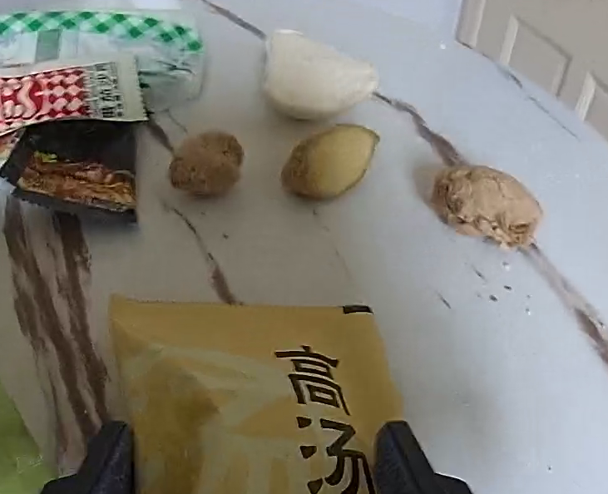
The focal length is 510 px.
Q: Taking 5 cm as the threshold, is the spot at pixel x=73, y=426 beyond it from the camera?
Options: Yes | No
A: Yes
Q: If I'm looking through this camera, how far away is the yellow soup packet near x=256, y=486?
Options: 6.1 cm | 9.9 cm
A: 9.9 cm
Q: Camera distance of the spot at pixel x=470, y=272?
Options: 17.2 cm | 10.2 cm | 6.0 cm
A: 17.2 cm
Q: What's the range from the camera to the spot at pixel x=323, y=358?
Options: 13.2 cm | 26.4 cm | 6.7 cm
A: 13.2 cm
Q: Depth reading at the spot at pixel x=224, y=157?
Options: 17.8 cm | 35.0 cm
A: 17.8 cm
Q: Distance of the spot at pixel x=116, y=307 from the lens?
Options: 13.5 cm | 7.9 cm
A: 13.5 cm
